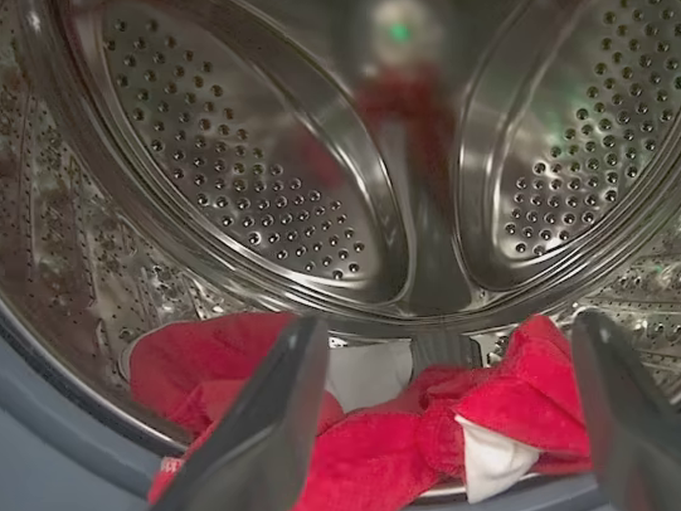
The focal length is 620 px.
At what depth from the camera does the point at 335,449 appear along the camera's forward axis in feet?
0.866

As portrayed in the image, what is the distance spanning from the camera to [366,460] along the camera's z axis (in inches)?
10.15

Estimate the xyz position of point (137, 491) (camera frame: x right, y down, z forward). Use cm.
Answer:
(-7.3, 8.7, 24.3)

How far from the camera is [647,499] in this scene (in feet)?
0.226

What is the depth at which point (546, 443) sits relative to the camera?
233mm

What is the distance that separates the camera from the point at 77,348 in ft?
0.903

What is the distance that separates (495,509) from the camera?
249 millimetres

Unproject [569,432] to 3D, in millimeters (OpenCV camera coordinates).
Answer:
(89, 70, 231)

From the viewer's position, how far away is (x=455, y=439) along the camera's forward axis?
0.241 meters

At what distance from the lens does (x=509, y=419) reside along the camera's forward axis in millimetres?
230

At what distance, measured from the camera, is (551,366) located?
8.96 inches

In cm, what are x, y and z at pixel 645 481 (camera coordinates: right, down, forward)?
(3.7, 2.8, 7.0)
